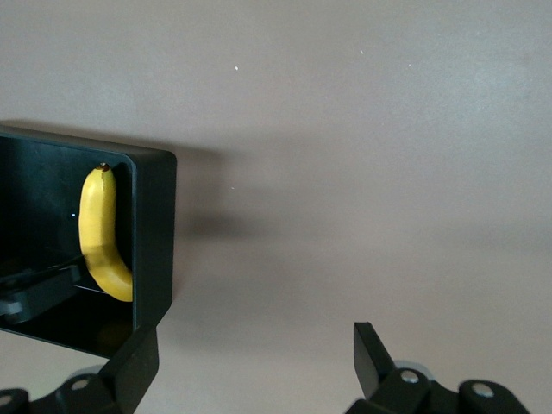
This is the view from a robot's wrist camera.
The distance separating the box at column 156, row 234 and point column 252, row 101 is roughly 186 millimeters.
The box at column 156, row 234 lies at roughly 381 millimeters from the camera.
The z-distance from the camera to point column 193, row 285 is 452 millimeters.
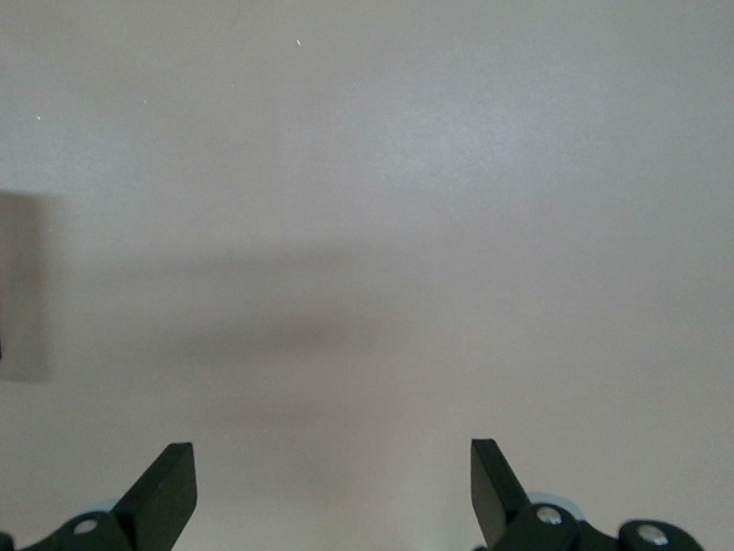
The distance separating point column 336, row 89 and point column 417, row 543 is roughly 617 millimeters.
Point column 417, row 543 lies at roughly 659 millimeters from the camera.
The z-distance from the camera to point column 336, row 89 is 552 millimeters.
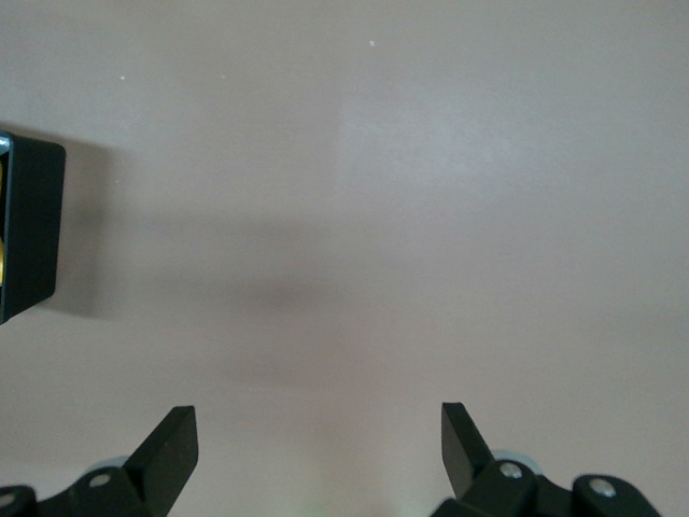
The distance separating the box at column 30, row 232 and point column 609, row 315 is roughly 786 millimeters.
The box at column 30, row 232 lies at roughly 525 millimeters from the camera.
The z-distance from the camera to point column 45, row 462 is 664 millimeters.
